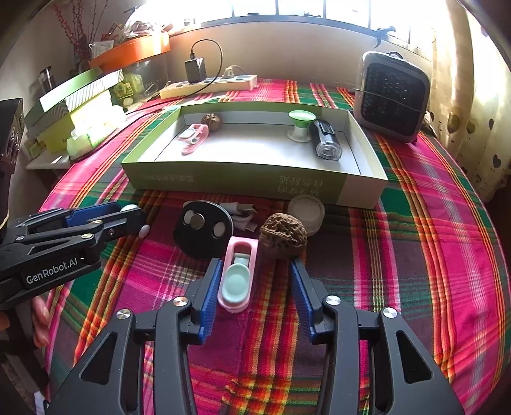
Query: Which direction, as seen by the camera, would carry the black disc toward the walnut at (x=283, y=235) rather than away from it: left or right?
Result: right
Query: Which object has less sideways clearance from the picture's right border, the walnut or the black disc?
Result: the walnut
